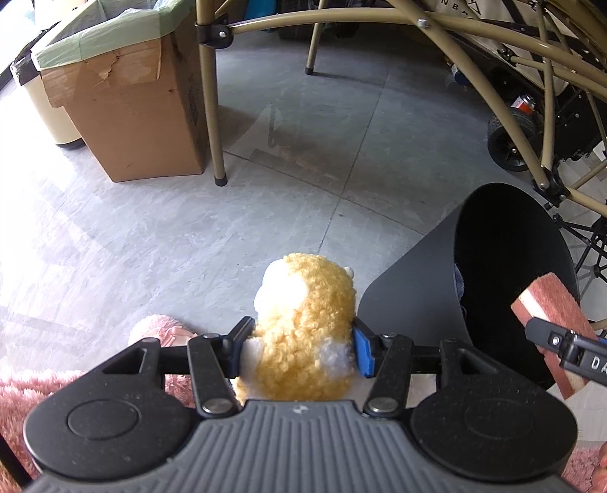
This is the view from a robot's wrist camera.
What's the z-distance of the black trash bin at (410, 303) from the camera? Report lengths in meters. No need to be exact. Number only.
0.26
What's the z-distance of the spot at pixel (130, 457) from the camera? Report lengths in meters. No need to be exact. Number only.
0.04
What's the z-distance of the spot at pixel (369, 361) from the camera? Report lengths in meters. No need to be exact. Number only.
0.10
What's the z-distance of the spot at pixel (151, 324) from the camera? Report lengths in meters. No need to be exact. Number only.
0.36
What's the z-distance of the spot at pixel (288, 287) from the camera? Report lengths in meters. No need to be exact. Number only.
0.14
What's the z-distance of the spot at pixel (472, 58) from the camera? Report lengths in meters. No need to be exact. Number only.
0.81
